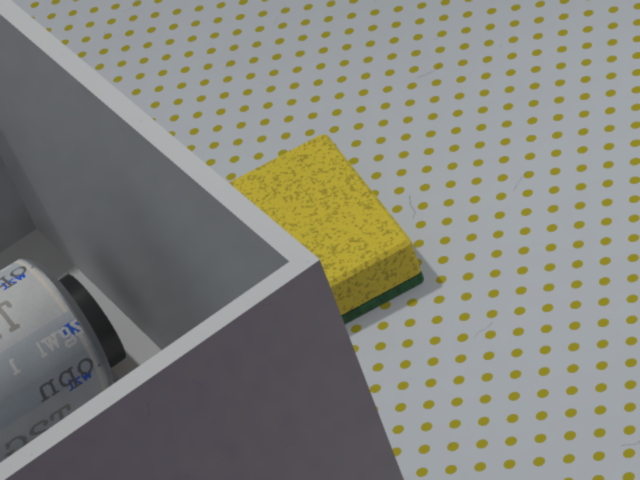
Range to the sponge at 336,224? In cm, please. Number only. 118.5
Which one is deeper in the image, pixel 100,425 or pixel 568,277? pixel 568,277
Depth check: which is nearer the camera, pixel 218,235 or pixel 362,265? pixel 218,235
Tell me the distance between the camera and pixel 403,116. In cm, please. Number only. 127.8
Pick the nearer of pixel 88,62 and pixel 15,377. pixel 15,377
For the log: distance between the sponge at 336,224 and pixel 218,235? In cm, please. Number only. 23.2
